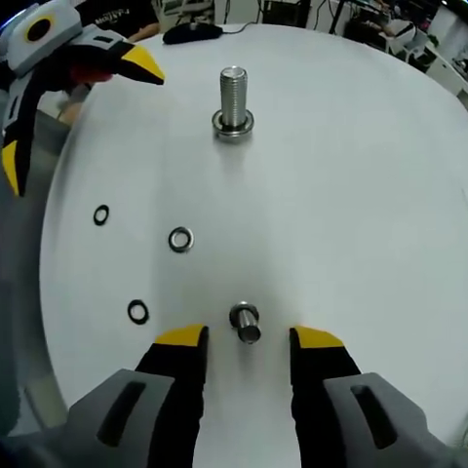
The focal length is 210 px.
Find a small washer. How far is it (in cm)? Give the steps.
Pixel: (177, 248)
Edge pixels: (180, 226), (180, 253)
Apparent size = 253 − 226 = 27 px
Physical size ≈ 1.9 cm
Depth = focal length × physical size ÷ apparent size = 210 × 1.9 ÷ 27 = 14.8 cm
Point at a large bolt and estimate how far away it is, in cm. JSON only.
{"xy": [234, 121], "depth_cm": 14.8}
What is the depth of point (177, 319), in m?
0.132
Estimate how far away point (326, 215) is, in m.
0.152
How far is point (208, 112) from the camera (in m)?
0.178
